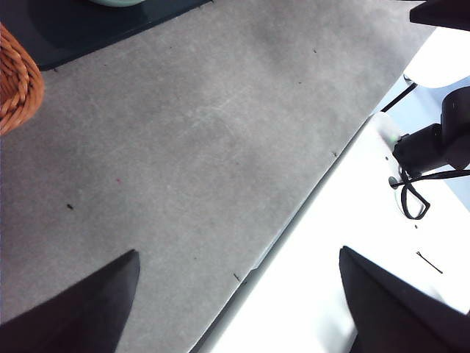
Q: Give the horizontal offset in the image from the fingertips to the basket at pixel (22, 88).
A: left: 14.1cm
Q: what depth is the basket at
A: 21.5cm
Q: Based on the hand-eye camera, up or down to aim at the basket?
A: up
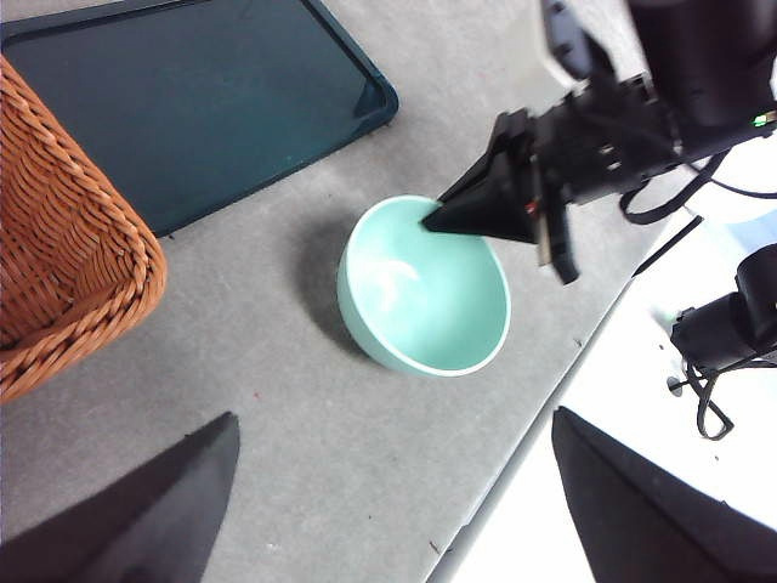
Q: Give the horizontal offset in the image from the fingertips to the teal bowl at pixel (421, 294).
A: right: 1.7cm
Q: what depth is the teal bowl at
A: 40.1cm
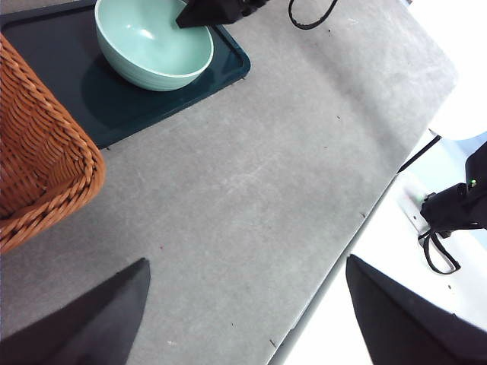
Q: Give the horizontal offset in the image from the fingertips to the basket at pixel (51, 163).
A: left: 16.1cm
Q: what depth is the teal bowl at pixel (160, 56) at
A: 41.5cm
